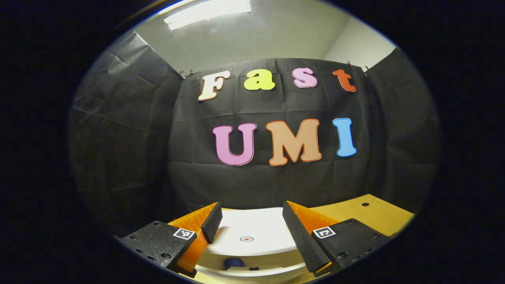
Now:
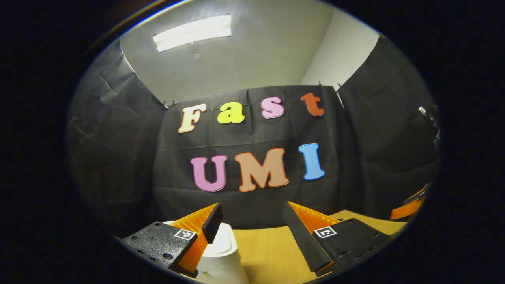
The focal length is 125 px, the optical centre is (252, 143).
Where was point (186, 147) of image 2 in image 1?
[208, 115]
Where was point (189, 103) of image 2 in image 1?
[210, 72]
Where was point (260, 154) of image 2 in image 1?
[294, 123]
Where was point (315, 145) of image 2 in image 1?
[349, 120]
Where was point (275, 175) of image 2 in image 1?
[309, 149]
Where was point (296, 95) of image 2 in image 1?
[327, 69]
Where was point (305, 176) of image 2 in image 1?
[338, 152]
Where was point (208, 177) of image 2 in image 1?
[234, 148]
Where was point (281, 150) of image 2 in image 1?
[316, 122]
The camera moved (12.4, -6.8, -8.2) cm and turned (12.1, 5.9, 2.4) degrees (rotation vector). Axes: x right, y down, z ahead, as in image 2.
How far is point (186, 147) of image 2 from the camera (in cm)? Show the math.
Same point in image 1: (208, 115)
Lens distortion: too large to triangulate
Estimated depth ≈ 92.3 cm
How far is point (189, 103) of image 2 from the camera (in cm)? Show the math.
Same point in image 1: (210, 72)
Lens distortion: too large to triangulate
Estimated depth ≈ 110.8 cm
